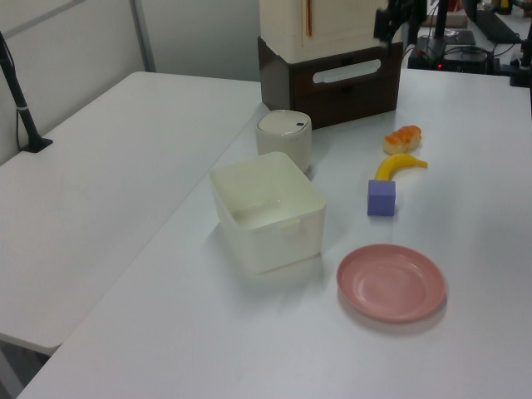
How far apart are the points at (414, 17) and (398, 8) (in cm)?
5.8
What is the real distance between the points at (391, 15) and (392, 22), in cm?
2.6
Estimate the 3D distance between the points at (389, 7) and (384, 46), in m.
0.077
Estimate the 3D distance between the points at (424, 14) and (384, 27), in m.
0.136
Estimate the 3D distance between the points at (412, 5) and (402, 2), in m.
0.038
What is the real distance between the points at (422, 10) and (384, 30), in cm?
13.0
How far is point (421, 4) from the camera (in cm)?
107.5
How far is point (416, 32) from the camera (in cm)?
110.6
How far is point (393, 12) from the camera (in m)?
1.027
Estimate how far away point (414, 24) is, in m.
1.102
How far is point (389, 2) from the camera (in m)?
1.027
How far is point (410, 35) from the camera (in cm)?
112.1
